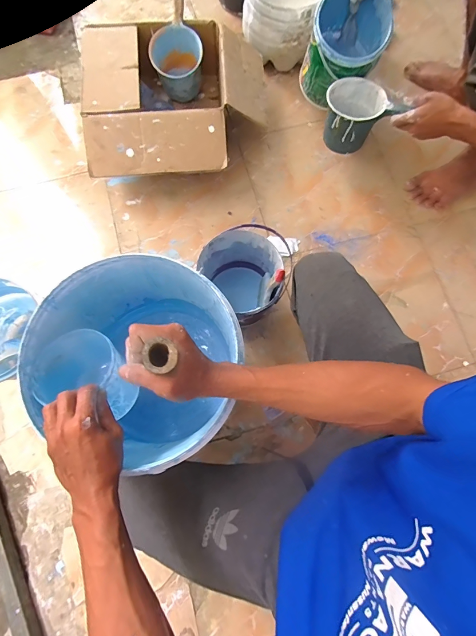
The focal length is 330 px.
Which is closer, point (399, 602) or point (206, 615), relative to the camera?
point (399, 602)

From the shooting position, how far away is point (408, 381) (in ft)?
1.158

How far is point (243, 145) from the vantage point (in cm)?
101.5

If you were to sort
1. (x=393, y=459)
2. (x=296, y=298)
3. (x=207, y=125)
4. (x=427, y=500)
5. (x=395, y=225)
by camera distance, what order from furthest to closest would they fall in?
(x=395, y=225) → (x=207, y=125) → (x=296, y=298) → (x=393, y=459) → (x=427, y=500)

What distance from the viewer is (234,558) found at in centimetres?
47.9

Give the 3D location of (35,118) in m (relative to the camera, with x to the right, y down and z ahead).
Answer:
(-0.611, -0.600, 0.980)

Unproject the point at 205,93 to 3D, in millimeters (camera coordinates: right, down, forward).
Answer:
(-103, -703, 1019)

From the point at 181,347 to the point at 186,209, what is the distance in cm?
70.3

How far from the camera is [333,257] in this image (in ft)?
1.926

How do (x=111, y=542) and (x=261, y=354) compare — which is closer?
(x=111, y=542)

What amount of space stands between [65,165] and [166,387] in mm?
910

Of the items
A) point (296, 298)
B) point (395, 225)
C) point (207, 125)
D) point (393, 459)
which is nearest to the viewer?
point (393, 459)

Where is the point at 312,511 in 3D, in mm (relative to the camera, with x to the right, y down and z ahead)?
(100, 258, 435)

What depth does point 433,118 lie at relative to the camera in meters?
0.716

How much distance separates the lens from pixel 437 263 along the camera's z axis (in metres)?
0.892

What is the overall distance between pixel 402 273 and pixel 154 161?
0.715m

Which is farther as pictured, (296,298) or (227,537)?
(296,298)

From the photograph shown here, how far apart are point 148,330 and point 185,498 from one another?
324 millimetres

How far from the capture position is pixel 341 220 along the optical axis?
924 mm

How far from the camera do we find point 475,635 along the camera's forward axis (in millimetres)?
175

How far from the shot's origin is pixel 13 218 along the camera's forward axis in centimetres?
91.4

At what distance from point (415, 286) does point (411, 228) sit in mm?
170

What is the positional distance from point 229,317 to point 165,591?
2.117 ft
